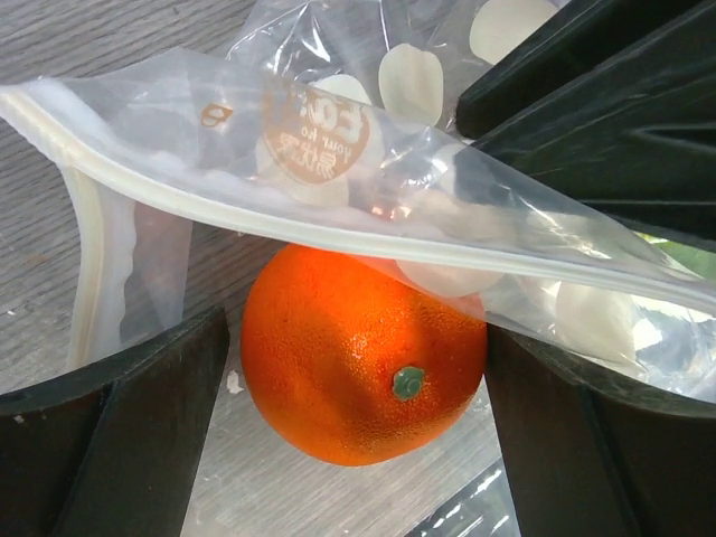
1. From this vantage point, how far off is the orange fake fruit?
0.108 m
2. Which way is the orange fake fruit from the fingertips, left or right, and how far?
Right: 0.003 m
